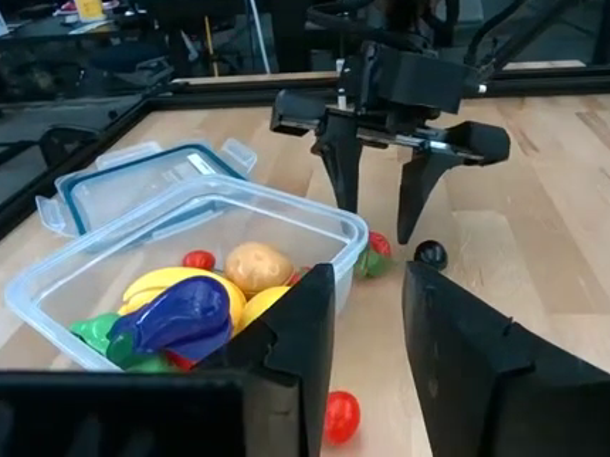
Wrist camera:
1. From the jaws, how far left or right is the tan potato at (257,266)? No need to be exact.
6 centimetres left.
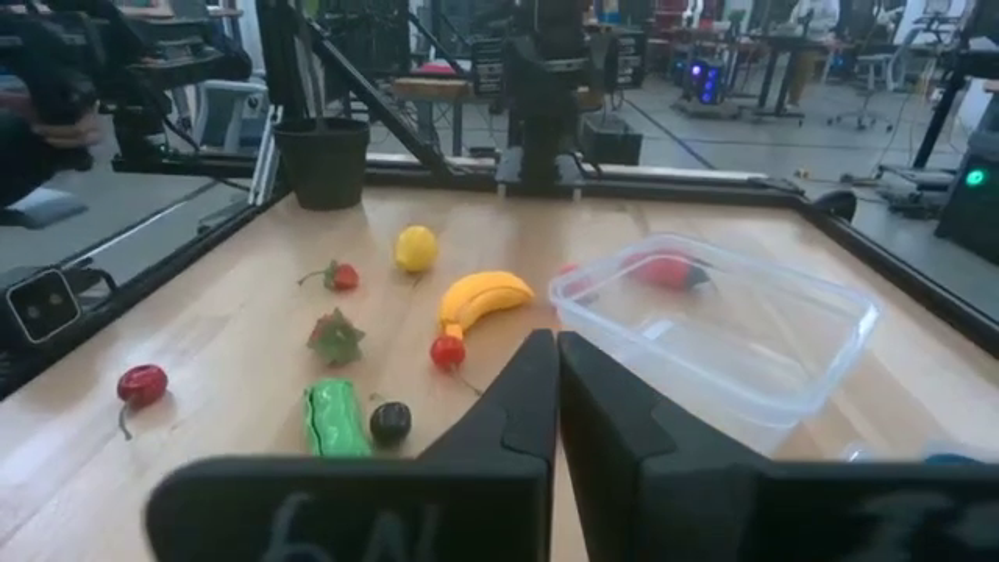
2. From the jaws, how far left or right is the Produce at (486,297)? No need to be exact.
2 centimetres left.
